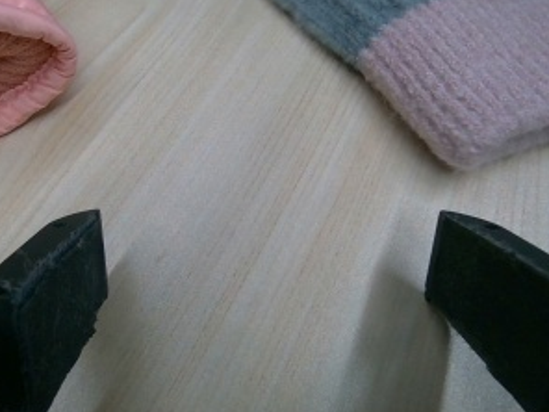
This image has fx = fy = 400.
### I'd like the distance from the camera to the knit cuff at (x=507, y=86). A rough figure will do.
Depth: 12 cm.

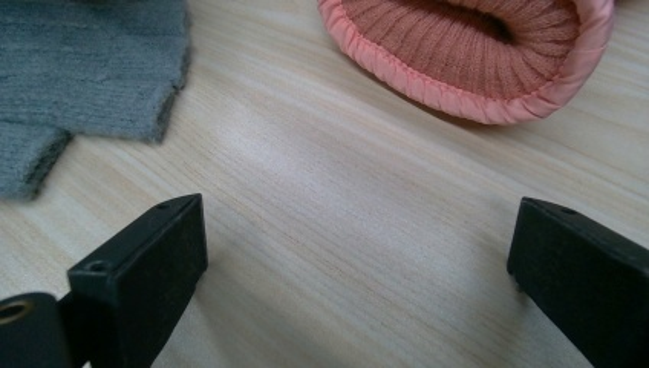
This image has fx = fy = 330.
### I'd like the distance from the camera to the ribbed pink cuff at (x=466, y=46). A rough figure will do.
Depth: 11 cm.

